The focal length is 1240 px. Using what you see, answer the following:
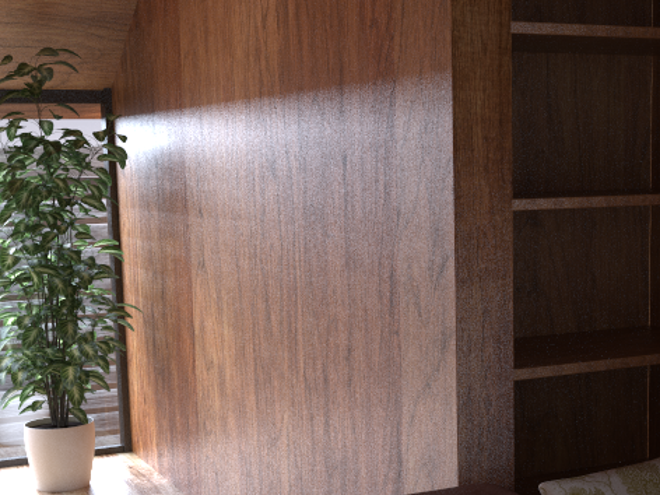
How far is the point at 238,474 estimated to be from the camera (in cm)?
412

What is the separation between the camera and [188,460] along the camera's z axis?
467 centimetres

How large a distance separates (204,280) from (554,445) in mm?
1527

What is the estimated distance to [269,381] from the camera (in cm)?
379

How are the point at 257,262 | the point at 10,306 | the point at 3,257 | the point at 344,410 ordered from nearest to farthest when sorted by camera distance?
the point at 344,410 < the point at 257,262 < the point at 3,257 < the point at 10,306

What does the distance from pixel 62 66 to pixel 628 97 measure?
2.64 meters

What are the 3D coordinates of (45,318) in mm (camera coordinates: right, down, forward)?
(-1097, 279, 4914)

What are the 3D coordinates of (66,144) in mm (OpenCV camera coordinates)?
(-990, -382, 4850)

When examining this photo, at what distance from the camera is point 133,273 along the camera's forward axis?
524 cm

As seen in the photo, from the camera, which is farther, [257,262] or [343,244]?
[257,262]

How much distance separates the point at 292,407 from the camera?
3.61 metres

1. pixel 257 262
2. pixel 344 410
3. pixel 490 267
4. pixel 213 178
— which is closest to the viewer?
pixel 490 267

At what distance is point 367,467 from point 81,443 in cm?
200

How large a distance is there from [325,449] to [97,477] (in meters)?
1.92

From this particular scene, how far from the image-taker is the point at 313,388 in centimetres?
345

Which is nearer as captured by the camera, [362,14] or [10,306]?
[362,14]

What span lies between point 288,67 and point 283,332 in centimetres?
76

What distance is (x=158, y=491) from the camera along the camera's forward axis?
4.79m

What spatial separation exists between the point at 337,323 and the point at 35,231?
1.75 meters

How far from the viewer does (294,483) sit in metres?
3.64

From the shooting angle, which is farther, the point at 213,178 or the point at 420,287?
the point at 213,178

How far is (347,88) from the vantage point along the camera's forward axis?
3.13 meters

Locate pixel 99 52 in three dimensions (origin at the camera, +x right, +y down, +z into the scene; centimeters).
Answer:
(-91, -77, 513)
